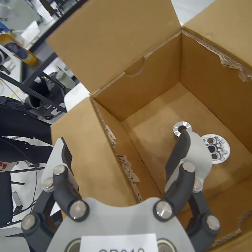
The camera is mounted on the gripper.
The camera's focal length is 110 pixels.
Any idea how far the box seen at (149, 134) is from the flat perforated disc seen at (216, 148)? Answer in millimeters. ~162 millimeters
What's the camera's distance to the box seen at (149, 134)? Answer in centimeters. ~33.4 centimeters
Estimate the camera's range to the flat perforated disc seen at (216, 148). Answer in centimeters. ~21.4 centimeters
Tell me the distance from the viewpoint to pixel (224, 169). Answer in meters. ~0.245 meters
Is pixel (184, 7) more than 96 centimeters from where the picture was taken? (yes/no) yes
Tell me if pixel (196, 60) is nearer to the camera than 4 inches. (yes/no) no
